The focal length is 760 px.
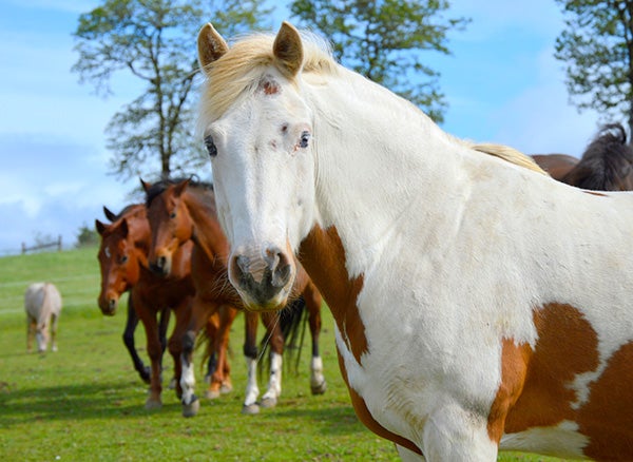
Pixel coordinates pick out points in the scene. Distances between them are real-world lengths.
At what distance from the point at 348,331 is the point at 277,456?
14.0 feet

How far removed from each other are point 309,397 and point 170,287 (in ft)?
8.28

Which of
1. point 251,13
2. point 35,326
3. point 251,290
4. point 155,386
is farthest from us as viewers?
point 251,13

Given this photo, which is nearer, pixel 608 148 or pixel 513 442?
pixel 513 442

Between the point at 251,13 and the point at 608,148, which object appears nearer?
the point at 608,148

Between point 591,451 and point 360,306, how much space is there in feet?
3.61

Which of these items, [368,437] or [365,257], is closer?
[365,257]

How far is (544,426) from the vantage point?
3.02 metres

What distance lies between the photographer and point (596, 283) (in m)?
2.97

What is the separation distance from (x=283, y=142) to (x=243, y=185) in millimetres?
237

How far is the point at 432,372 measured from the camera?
2.87 meters

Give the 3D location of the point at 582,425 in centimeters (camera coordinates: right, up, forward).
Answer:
(105, -77, 300)

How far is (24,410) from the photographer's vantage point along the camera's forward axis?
1115 centimetres

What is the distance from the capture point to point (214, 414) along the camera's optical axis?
9844mm

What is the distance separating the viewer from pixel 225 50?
3.22 m

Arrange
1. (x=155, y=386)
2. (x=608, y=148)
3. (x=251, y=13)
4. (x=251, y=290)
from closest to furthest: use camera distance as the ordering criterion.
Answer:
(x=251, y=290)
(x=608, y=148)
(x=155, y=386)
(x=251, y=13)

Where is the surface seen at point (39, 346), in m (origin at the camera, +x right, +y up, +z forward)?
(-6.94, -2.89, 19.06)

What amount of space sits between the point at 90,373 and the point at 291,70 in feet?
42.2

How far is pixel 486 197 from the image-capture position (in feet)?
10.4

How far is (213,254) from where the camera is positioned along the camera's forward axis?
1002cm

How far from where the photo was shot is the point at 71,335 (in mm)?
21703

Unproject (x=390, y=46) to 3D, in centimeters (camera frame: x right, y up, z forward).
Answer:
(325, 804, 3322)

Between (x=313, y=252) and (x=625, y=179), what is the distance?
430 cm
